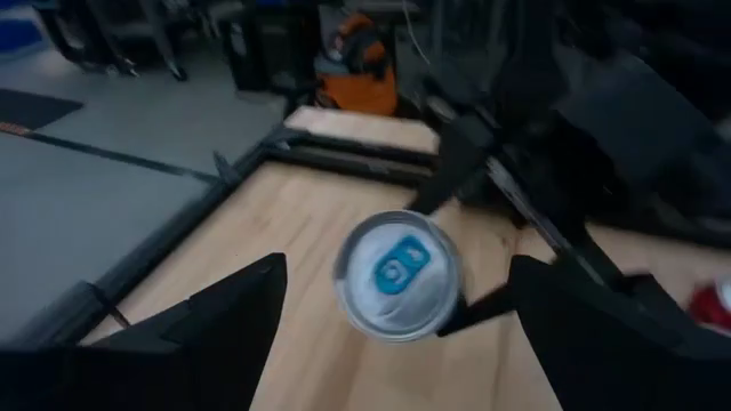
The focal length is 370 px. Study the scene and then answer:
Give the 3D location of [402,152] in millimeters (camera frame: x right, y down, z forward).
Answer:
(52, -85, 560)

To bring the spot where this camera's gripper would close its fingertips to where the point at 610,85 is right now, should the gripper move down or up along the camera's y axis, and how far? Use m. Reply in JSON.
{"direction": "up", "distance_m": 0.067}

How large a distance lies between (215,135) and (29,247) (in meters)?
1.12

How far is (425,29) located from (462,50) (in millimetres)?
335

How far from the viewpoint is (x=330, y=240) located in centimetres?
45.4

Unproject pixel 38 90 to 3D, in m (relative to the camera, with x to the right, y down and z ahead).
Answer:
(-2.836, -1.015, 3.148)

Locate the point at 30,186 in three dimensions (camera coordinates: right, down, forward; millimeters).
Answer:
(-1912, -125, 2071)

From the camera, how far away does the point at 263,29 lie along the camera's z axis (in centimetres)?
257.0

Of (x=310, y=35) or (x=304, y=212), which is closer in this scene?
(x=304, y=212)

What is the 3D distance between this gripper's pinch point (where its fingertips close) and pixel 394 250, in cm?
3.5

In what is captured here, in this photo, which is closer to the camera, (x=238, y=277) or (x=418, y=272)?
(x=238, y=277)

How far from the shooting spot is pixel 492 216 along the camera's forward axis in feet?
1.53

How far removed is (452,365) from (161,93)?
334.6 centimetres

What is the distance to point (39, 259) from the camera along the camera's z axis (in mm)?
1634

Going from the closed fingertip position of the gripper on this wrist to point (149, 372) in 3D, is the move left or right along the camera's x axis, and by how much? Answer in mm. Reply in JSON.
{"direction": "left", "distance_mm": 39}

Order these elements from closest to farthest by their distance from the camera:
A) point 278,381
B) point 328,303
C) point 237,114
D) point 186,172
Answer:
point 278,381 → point 328,303 → point 186,172 → point 237,114

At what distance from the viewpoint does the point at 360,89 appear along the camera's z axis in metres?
2.03

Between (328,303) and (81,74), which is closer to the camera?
(328,303)

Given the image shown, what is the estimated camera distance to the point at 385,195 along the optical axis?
1.674 feet

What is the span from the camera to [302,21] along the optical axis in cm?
265.7

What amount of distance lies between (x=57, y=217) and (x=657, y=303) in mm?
2397

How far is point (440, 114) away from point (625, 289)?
0.428ft

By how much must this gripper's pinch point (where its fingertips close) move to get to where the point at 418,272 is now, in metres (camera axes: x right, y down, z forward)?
(0.009, 0.005, 0.028)

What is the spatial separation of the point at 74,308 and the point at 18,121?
10.962 feet

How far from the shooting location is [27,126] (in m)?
2.63

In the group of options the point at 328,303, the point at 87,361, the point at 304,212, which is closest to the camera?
the point at 87,361

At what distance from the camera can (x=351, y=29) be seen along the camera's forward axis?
79.09 inches
